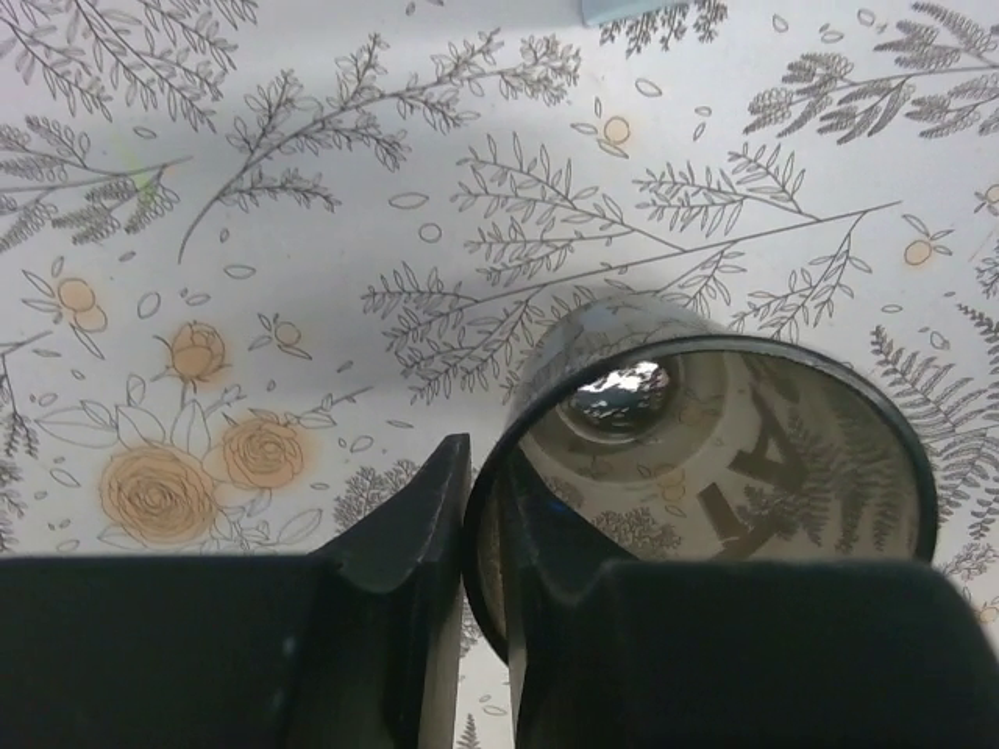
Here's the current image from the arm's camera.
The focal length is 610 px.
(1) How far does the dark tinted tumbler at (x=734, y=453) sit from the gripper fingertips?
Solution: 9.2 centimetres
